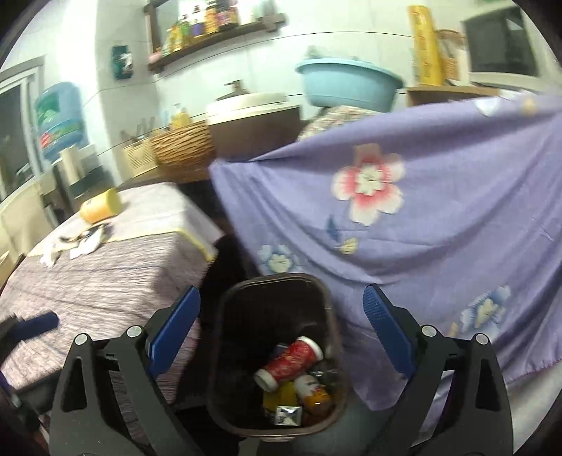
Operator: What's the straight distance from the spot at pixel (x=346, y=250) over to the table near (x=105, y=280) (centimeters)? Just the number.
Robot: 44.1
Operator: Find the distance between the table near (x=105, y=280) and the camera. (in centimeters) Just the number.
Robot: 22.9
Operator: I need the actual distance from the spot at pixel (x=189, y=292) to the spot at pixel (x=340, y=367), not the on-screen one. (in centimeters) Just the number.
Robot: 25.7
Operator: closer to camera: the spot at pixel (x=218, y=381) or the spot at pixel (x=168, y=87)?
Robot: spot at pixel (x=218, y=381)
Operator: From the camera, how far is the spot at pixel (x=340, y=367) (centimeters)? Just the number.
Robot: 24.9
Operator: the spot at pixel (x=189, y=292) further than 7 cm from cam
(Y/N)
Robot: Y
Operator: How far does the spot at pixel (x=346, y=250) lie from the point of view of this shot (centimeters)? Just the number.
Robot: 43.1
